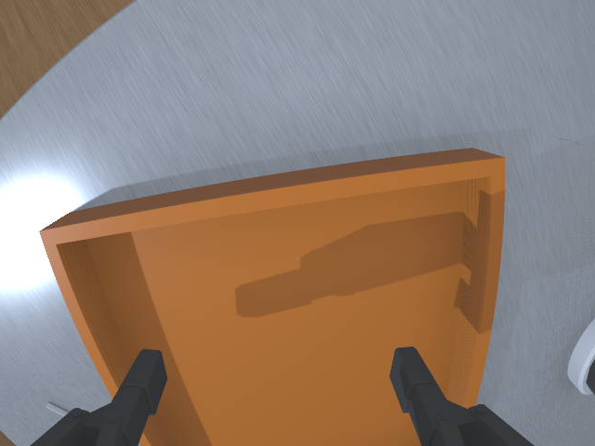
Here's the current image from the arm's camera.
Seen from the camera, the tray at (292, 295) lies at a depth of 187 mm.
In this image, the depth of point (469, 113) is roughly 165 mm.
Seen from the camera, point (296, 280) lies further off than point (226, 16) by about 40 mm.
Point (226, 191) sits 149 mm from the camera.
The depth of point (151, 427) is 195 mm.
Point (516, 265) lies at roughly 195 mm from the camera.
